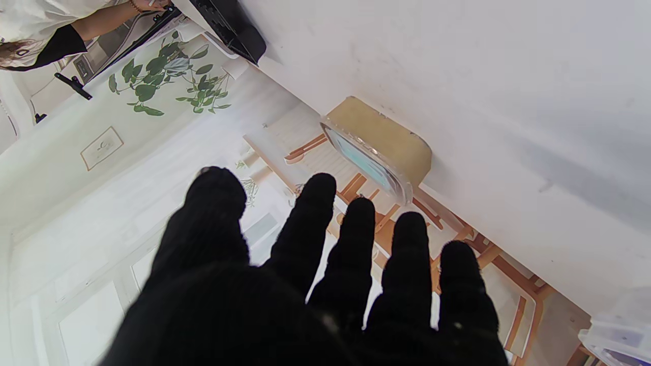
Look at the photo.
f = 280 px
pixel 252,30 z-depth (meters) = 0.452
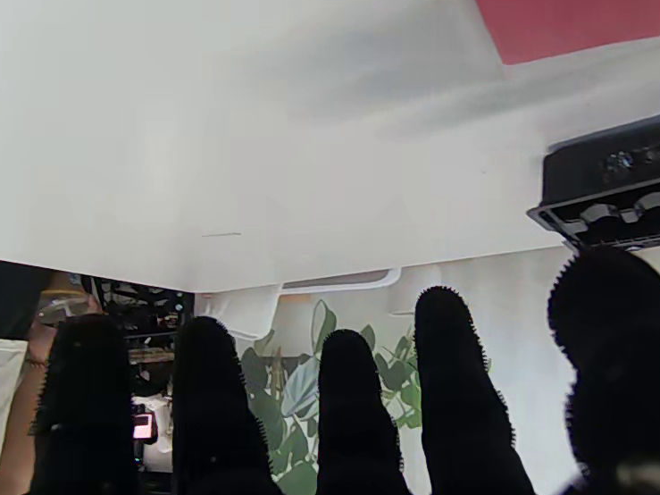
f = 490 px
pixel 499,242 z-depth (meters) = 0.461
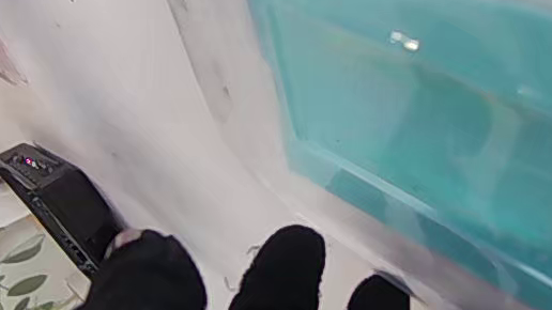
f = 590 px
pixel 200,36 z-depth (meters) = 0.170
